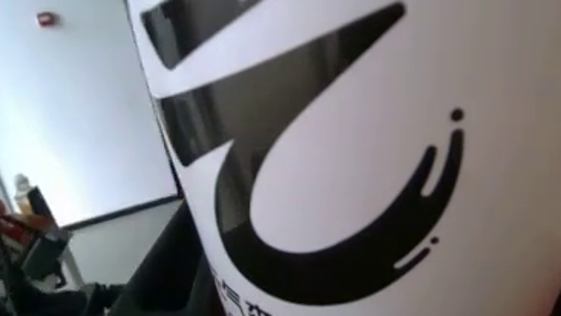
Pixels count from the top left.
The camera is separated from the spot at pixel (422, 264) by 2.4 in.
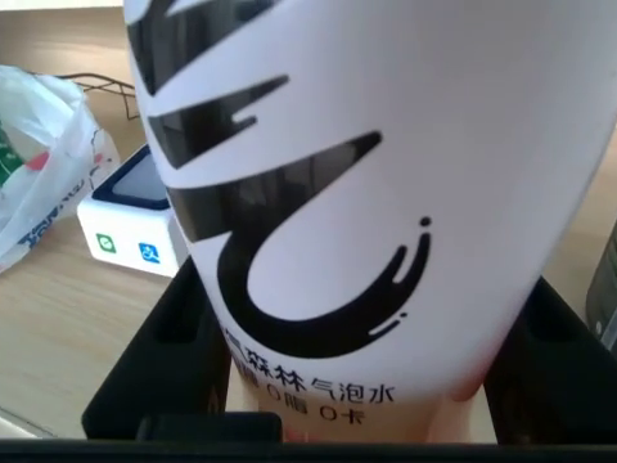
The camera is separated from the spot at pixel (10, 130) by 18.6 in.
